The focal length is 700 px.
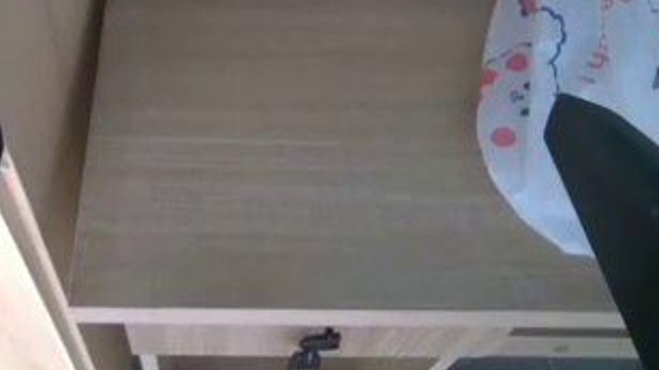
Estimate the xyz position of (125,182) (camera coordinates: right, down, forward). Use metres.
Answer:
(-0.144, -0.001, 0.487)

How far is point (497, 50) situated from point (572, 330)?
20.9cm

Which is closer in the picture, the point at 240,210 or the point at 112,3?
the point at 240,210

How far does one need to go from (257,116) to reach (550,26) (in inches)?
8.33

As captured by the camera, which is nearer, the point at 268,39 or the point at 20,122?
the point at 20,122

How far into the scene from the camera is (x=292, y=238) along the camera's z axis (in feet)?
1.603

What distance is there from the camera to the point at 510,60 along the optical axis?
55.1cm

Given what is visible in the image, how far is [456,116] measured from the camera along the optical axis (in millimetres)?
570

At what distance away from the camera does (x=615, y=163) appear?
0.118 meters

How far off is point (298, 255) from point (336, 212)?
44 millimetres

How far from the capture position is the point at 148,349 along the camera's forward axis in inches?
22.51

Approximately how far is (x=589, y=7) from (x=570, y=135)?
0.411 metres

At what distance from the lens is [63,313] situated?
573mm

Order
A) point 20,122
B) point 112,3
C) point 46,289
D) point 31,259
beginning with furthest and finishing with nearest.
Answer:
point 112,3
point 46,289
point 31,259
point 20,122

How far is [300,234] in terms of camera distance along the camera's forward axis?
1.610 ft

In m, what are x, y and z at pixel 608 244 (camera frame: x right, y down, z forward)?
(0.042, 0.009, 0.121)

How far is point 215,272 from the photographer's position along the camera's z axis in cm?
46.4

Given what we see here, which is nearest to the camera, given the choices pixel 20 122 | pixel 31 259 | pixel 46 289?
pixel 20 122

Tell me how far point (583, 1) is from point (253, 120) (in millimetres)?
237

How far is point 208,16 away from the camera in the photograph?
0.583 m

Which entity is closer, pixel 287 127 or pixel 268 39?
pixel 287 127

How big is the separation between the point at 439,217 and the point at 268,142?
13.0cm

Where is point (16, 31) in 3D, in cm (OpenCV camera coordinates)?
(-17.9, -8.8, 38.4)
